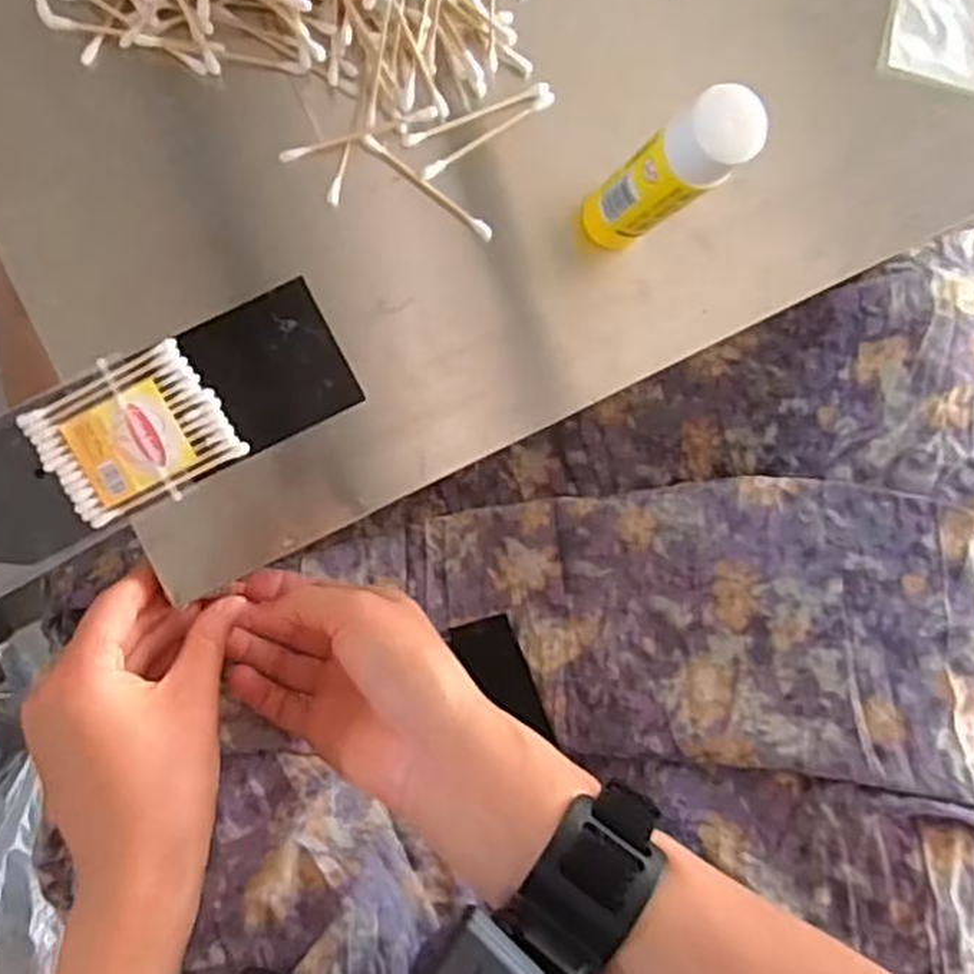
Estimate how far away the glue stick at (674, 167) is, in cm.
34.4
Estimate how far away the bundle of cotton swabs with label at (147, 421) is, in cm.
36.5
